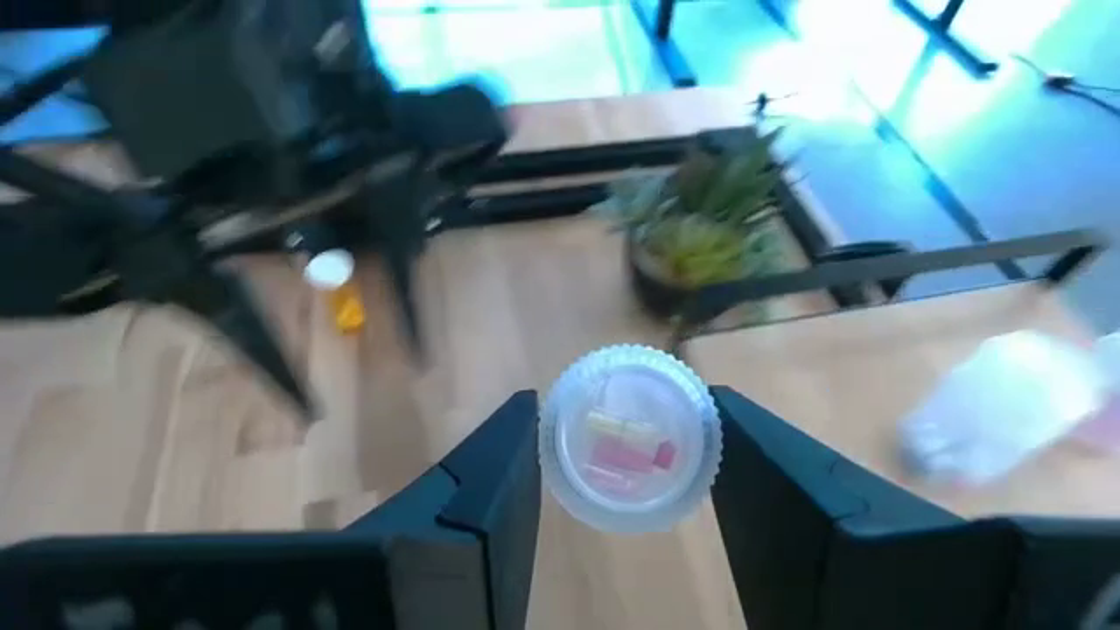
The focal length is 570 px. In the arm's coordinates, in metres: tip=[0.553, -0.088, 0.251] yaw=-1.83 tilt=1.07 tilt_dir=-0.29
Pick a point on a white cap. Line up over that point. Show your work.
White cap: pixel (329, 268)
Where the gripper would land: (626, 412)
Offset right in the image ≈ -0.170 m
Offset up in the image ≈ 0.223 m
Image right, in the arm's axes = (cos(yaw), sin(yaw)) = (cos(-1.83), sin(-1.83)) = (-0.256, -0.967)
Image up, in the arm's axes = (-sin(yaw), cos(yaw)) = (0.967, -0.256)
Move = offset right × image right + offset up × image up = -0.170 × (-0.256, -0.967) + 0.223 × (0.967, -0.256) = (0.259, 0.107) m
New position = tip + move = (0.553, -0.088) + (0.259, 0.107) = (0.812, 0.019) m
Distance to move = √(0.259² + 0.107²) = 0.280 m
Lined up already (within 0.02 m)? 0.280 ≥ 0.02, so no
